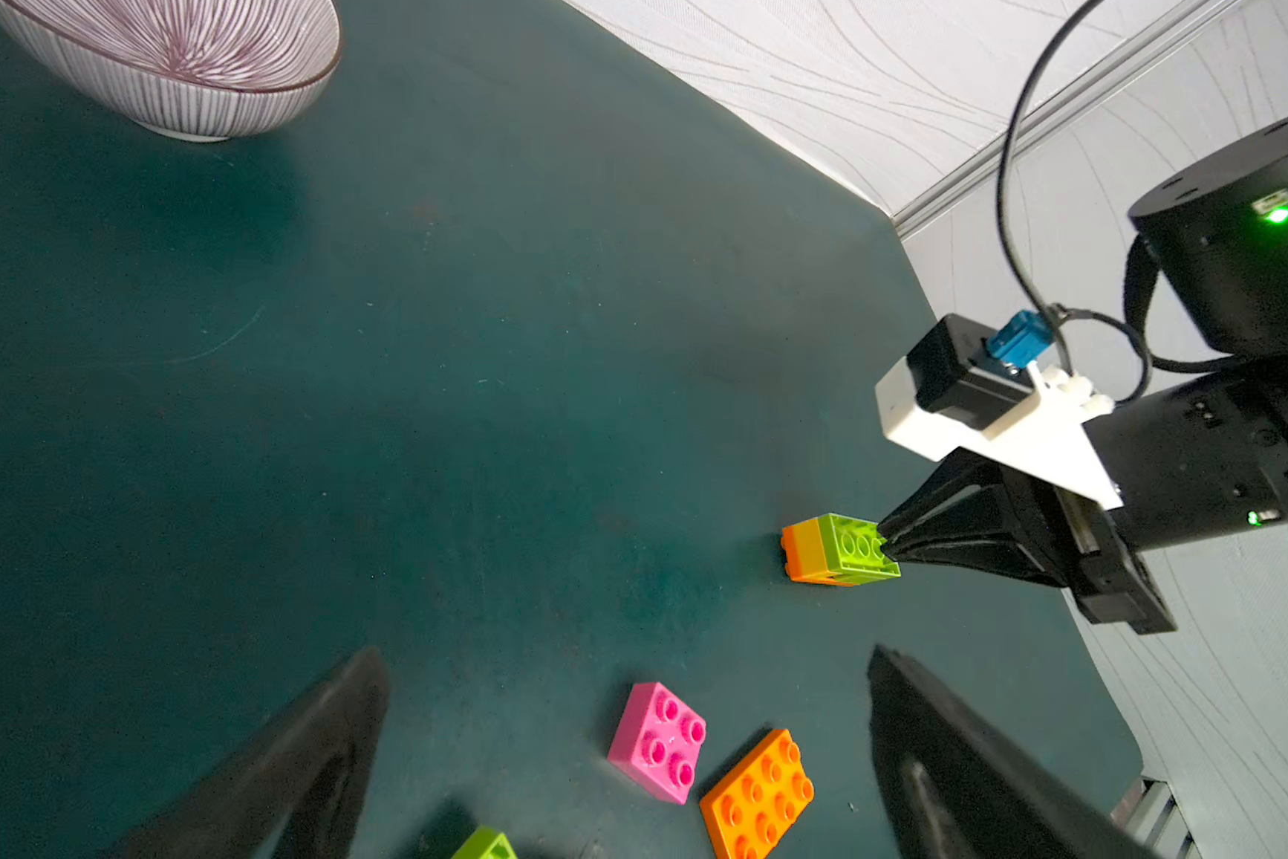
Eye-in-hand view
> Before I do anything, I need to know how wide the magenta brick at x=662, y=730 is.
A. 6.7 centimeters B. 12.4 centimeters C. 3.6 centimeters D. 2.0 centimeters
C
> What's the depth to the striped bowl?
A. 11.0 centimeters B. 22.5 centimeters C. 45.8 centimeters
B
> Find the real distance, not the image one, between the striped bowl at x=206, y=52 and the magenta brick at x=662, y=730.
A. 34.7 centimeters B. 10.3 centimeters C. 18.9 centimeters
A
